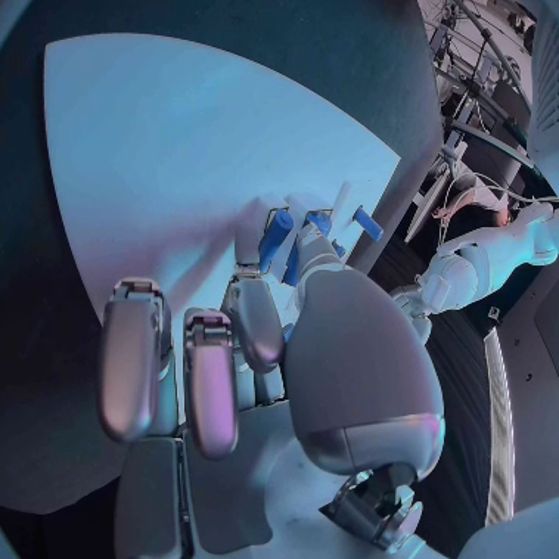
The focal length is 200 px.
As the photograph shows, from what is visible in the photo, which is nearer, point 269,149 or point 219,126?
point 219,126

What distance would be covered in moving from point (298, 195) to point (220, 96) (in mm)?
92

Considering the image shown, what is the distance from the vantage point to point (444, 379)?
3.775ft

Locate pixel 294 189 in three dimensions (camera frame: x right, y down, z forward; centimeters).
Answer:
(1.2, -5.7, 15.2)

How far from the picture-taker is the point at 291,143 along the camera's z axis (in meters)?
0.12

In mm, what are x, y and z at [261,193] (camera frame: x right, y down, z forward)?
(-12, -47, 133)

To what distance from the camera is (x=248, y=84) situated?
8.1 centimetres

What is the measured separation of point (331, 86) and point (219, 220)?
0.11 m

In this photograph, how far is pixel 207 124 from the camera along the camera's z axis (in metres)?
0.08

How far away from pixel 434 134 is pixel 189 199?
0.55 m

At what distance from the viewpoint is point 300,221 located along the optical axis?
0.490 ft

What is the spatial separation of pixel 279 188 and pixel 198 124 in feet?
0.24

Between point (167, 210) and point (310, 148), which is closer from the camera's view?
point (167, 210)

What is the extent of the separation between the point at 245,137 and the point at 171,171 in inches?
1.66

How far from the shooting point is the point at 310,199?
161mm

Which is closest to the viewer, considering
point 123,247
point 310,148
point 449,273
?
point 123,247

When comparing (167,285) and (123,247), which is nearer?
(123,247)

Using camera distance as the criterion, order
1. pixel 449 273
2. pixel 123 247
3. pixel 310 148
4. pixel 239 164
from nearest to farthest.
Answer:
1. pixel 123 247
2. pixel 239 164
3. pixel 310 148
4. pixel 449 273

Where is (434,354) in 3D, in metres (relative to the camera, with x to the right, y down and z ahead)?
(1.237, 0.475, 1.257)

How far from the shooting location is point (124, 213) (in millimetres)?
76

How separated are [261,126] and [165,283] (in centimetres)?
9.7

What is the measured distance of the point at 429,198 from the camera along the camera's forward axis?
118.5 centimetres

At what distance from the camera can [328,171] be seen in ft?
0.55
